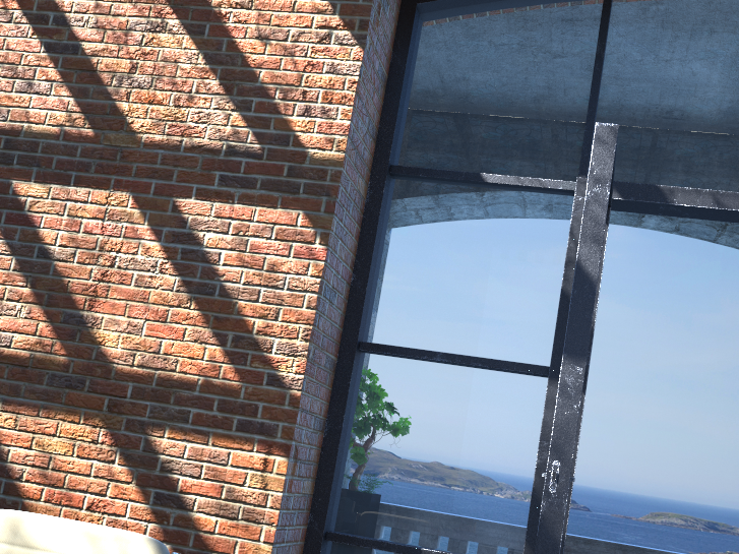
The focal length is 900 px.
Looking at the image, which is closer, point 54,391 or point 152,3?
point 54,391

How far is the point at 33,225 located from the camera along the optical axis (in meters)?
3.98

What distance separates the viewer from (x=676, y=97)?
396 centimetres

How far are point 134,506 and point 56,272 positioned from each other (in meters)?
1.06

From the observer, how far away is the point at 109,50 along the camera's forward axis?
4110 mm

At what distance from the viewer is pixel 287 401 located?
351 centimetres

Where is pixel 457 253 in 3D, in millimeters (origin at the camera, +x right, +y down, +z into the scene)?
(394, -103, 4006)

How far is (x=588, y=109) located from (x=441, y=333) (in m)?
1.18

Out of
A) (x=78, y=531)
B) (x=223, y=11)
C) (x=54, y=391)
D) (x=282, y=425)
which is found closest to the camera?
(x=78, y=531)

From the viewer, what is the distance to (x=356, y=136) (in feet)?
12.6

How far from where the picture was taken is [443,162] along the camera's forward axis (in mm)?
4134

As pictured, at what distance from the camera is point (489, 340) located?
3.87 m

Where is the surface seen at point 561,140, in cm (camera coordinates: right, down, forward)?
(86, -60, 403)

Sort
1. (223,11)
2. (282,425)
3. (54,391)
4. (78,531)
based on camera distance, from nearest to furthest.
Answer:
(78,531) < (282,425) < (54,391) < (223,11)

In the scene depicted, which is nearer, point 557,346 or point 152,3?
point 557,346

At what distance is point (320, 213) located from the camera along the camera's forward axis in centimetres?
368

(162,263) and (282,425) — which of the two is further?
(162,263)

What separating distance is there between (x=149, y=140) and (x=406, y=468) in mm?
1770

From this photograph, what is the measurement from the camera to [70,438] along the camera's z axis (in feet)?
12.1

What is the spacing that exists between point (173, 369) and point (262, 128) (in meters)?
1.06

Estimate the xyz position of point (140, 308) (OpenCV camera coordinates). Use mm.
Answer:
(-936, 133, 3760)

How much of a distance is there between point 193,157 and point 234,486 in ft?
4.55

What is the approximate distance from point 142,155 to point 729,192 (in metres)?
2.47
